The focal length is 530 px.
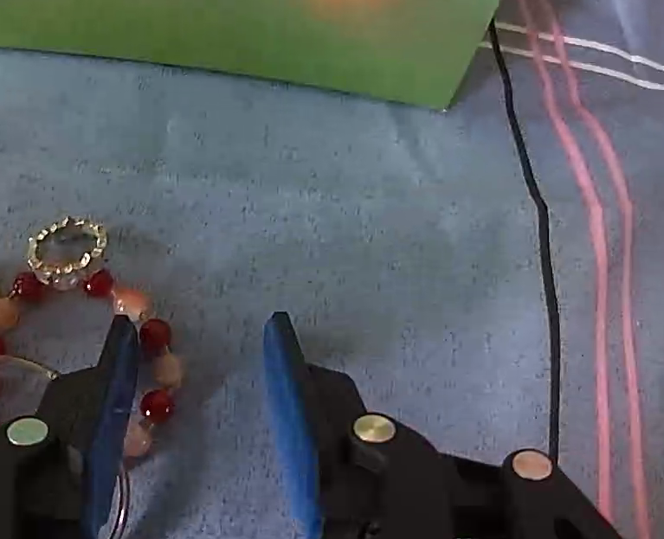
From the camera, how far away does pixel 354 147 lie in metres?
0.160

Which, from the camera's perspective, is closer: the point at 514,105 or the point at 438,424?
the point at 438,424

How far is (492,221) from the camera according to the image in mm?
159

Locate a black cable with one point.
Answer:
(534,188)

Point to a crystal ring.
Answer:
(66, 244)

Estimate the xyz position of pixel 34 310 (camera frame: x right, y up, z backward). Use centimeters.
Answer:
(-7.5, -1.2, -12.1)

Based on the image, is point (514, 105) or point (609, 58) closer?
point (514, 105)

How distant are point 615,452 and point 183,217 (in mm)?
146

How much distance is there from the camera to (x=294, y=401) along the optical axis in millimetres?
90

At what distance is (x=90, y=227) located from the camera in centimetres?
13.1

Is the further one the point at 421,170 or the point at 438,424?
the point at 421,170

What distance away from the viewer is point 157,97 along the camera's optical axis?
0.153 meters

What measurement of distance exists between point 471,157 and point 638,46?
0.137 m

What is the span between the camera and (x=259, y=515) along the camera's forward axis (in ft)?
0.378

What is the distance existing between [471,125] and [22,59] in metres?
0.157

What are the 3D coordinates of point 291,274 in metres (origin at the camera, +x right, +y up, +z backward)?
(-0.011, -0.001, -0.140)

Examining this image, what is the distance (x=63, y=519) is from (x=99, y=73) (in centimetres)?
14.2

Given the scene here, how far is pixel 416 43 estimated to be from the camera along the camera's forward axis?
0.472ft

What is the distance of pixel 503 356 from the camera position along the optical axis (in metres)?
0.143
